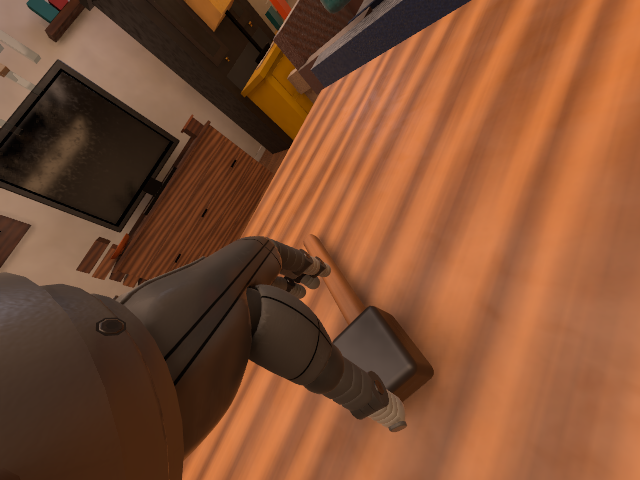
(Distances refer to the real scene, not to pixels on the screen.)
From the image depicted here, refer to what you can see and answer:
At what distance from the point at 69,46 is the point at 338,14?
2719mm

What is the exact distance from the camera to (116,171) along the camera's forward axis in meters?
2.159

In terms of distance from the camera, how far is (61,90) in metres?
1.885

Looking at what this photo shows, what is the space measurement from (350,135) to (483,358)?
15.12 inches

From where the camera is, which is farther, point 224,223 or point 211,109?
point 211,109

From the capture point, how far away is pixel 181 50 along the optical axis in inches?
82.64

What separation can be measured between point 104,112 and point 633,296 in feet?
10.170

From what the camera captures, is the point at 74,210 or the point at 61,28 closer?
the point at 74,210

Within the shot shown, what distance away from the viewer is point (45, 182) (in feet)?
6.249

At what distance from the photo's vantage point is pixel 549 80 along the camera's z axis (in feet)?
0.697

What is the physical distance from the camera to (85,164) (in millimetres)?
2029

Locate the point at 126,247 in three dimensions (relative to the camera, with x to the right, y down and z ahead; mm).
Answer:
(-1891, 73, 2223)

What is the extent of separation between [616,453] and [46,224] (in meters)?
3.769

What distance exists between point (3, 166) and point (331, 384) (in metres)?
3.045

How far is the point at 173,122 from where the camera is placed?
2897 mm

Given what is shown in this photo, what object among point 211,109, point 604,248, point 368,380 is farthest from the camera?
point 211,109

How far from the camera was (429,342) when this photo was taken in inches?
7.26

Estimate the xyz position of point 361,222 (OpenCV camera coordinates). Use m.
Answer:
(0.055, -0.023, 0.299)

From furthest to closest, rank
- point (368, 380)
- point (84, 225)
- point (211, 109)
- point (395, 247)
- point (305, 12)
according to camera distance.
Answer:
point (211, 109) → point (84, 225) → point (305, 12) → point (395, 247) → point (368, 380)

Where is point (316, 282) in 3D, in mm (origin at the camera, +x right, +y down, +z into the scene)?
(-3, 34, 183)

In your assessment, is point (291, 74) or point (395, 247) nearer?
point (395, 247)

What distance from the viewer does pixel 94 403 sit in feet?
0.094

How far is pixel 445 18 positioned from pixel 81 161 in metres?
2.855
